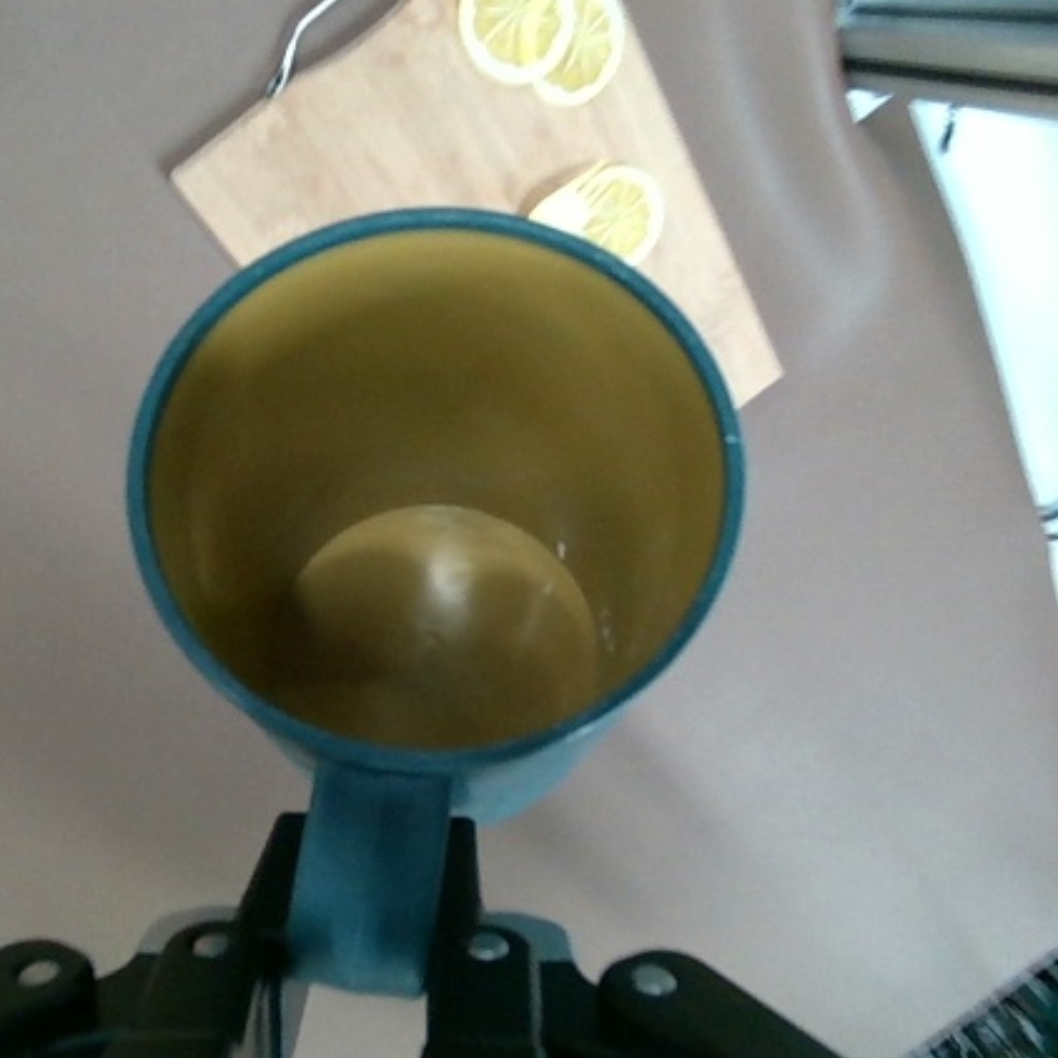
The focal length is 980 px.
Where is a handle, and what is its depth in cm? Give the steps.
Pixel: (362, 918)
Opposite edges: (296, 867), (439, 890)
Span in pixels = √((439 - 296)² + (890 - 867)²) = 145 px
Actual span ≈ 1.8 cm
Depth = focal length × actual span / span in pixels = 980 × 1.8 / 145 = 12.2 cm
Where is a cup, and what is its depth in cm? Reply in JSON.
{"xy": [434, 477], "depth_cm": 19.8}
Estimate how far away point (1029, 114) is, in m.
0.461
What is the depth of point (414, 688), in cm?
20.3
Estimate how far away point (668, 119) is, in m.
0.539
